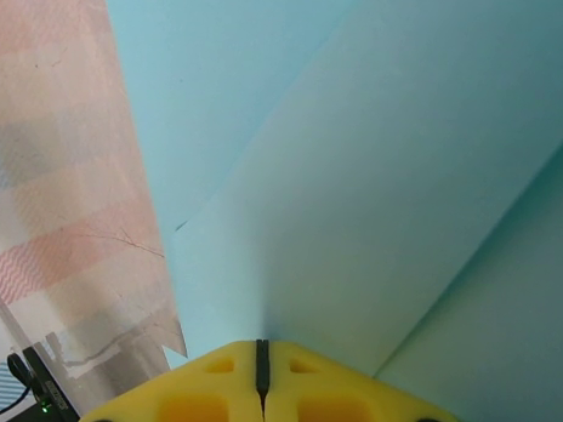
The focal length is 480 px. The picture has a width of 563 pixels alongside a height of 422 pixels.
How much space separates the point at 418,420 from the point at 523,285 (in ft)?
0.08

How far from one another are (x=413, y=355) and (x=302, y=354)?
0.02m

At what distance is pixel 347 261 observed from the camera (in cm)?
6.9

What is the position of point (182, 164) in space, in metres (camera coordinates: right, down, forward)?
(-0.020, -0.009, 0.093)

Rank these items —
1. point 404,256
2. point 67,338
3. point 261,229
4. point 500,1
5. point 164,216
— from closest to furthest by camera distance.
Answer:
point 500,1, point 404,256, point 261,229, point 164,216, point 67,338

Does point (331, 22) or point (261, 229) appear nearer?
point (331, 22)

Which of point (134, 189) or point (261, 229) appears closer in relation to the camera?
point (261, 229)

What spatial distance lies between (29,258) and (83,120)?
0.20 metres

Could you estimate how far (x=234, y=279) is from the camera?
0.10 m

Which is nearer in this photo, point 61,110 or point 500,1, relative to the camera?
point 500,1

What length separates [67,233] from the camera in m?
0.19

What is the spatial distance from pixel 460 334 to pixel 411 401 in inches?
0.60

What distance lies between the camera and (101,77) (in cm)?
10.6

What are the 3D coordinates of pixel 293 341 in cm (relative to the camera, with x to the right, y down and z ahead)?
(0.2, 2.4, 8.9)

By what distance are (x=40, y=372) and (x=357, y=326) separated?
0.50 m

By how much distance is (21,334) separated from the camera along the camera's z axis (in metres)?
0.53

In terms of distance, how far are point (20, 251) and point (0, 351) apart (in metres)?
0.51

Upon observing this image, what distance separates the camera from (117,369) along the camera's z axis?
0.712 ft

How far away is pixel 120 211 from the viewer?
0.13 metres

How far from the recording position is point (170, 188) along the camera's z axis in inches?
4.02

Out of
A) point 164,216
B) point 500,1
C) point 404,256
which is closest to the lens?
point 500,1

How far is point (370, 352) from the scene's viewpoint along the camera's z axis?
2.89 inches

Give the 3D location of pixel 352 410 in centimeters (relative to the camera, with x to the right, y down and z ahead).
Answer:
(1.0, 2.9, 7.2)
